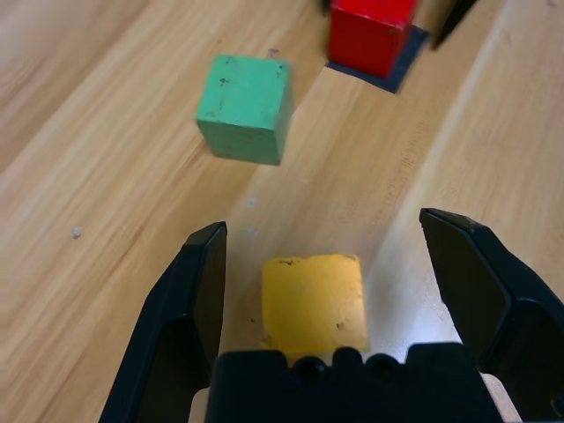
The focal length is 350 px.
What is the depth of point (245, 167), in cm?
19.5
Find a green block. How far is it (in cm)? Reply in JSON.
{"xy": [245, 107], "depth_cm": 16.3}
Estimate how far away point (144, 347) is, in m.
0.07
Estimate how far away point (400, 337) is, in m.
0.16
